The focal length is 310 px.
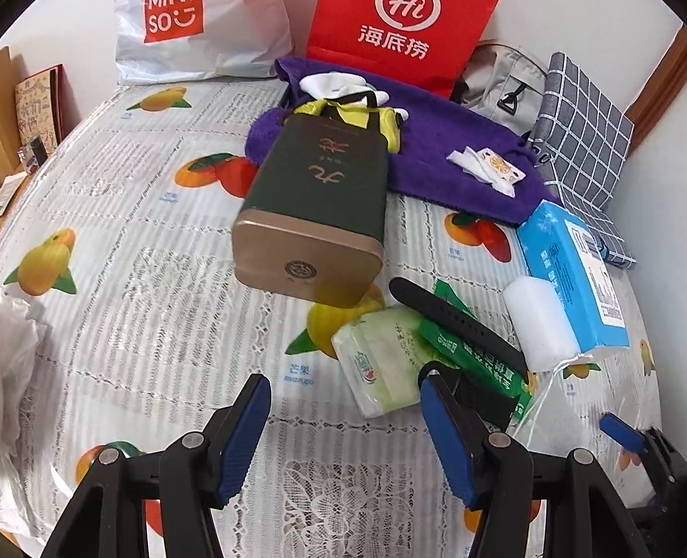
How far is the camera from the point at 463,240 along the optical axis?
267 mm

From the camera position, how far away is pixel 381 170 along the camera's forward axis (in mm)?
186

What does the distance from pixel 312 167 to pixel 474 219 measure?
0.192 metres

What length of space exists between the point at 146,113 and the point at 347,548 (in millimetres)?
435

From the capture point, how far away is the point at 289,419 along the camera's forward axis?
154mm

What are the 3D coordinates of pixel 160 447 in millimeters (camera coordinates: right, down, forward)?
(-100, 89, 125)

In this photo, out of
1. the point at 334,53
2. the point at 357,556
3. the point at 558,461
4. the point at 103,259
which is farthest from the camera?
the point at 334,53

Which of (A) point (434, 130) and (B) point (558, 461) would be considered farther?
(A) point (434, 130)

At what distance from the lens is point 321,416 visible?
159mm

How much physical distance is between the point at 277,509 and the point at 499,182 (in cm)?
37.3

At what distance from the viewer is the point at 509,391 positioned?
0.186 m

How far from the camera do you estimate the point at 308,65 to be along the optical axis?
0.325 metres

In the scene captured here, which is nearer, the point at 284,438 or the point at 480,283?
the point at 284,438

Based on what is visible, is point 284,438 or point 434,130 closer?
point 284,438

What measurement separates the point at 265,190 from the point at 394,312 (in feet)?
0.333

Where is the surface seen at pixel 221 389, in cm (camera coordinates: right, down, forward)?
(-6.8, 6.1, 15.2)

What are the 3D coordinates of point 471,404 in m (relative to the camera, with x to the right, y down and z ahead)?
(0.084, 0.080, 0.173)

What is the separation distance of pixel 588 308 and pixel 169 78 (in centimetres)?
53.3

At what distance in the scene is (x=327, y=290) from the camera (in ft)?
0.599

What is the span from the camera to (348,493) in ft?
0.457

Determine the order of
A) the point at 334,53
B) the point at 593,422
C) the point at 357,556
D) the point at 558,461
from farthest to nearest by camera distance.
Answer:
the point at 334,53
the point at 593,422
the point at 357,556
the point at 558,461

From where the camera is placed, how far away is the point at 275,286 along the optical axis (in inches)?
7.30

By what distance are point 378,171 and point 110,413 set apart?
22.0cm
